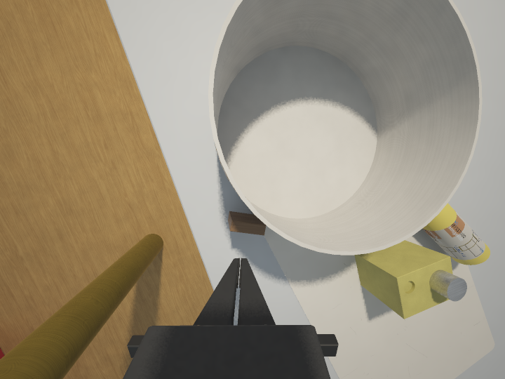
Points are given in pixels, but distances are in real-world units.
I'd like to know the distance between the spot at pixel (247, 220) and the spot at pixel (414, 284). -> 8.9 in
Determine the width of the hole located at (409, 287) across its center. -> 0.6 in
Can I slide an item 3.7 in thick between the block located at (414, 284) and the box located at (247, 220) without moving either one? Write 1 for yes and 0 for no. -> 1
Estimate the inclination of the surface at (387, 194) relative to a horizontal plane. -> 89°
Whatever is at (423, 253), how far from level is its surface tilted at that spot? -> 90°
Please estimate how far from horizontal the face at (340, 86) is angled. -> 0°
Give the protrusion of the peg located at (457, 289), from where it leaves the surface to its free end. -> 0.8 in
